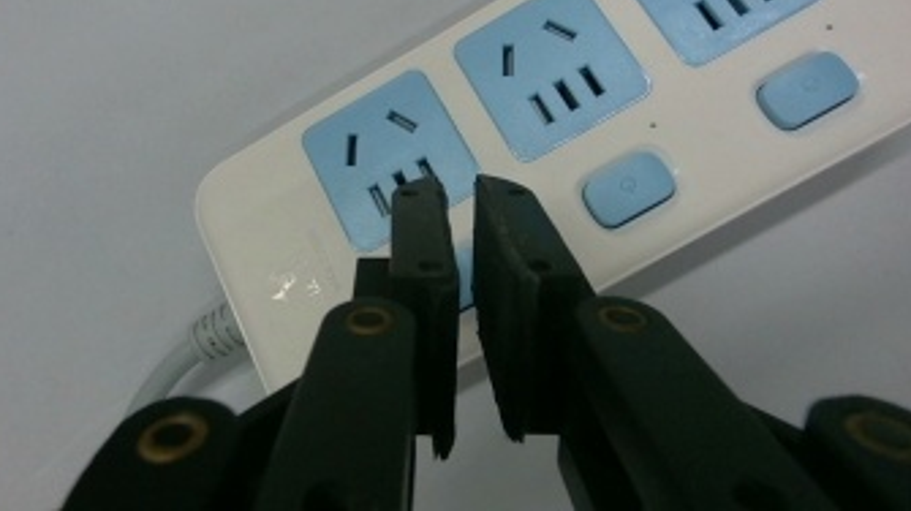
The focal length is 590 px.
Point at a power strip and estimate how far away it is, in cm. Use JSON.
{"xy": [730, 44], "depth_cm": 12.7}
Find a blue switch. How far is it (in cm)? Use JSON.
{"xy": [629, 188], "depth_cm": 12.4}
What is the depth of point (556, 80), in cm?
13.4
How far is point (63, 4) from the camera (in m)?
0.208
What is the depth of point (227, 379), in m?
0.165
